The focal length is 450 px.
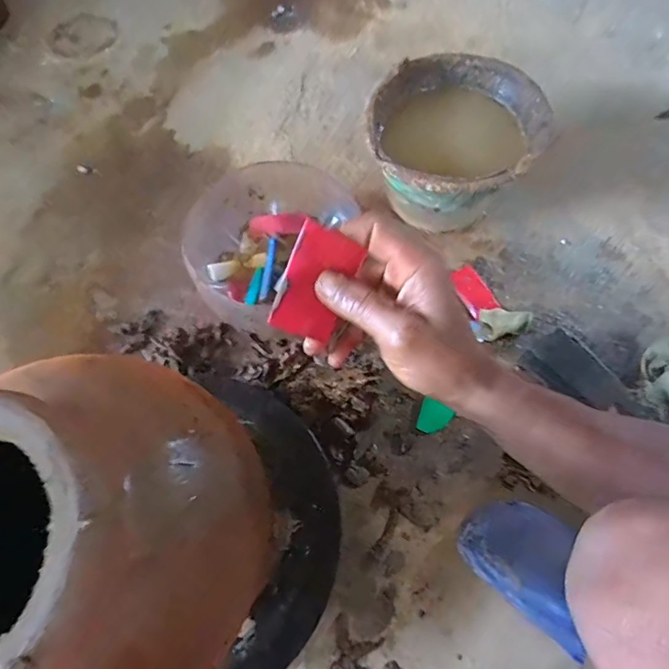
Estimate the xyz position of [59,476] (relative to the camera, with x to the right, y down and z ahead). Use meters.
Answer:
(-0.128, 0.066, 0.211)

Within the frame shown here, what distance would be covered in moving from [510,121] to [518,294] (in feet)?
0.89

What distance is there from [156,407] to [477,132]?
703 mm

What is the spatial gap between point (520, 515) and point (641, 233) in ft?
1.61

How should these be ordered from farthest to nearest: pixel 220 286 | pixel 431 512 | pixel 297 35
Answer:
pixel 297 35
pixel 220 286
pixel 431 512

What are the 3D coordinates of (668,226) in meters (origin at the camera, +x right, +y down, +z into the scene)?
(0.535, -0.174, 0.727)

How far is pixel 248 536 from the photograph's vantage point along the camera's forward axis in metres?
0.29

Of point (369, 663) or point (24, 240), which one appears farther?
point (24, 240)

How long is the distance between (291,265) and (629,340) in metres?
0.59

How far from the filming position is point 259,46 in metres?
0.92

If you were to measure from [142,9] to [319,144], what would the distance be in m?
0.59

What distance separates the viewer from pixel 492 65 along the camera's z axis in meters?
0.66

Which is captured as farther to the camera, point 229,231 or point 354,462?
point 229,231

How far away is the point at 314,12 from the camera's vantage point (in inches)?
42.35

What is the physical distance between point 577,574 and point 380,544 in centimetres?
39.5

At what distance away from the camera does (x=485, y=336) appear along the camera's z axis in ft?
2.18

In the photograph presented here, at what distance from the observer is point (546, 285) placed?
2.300 ft

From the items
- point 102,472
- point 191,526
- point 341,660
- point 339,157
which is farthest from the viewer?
point 339,157

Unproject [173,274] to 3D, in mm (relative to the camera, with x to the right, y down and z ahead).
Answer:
(-261, -98, 735)

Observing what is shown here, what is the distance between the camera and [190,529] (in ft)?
0.85

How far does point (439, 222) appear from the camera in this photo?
710 mm

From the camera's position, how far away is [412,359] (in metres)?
0.27

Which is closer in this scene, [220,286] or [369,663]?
[369,663]
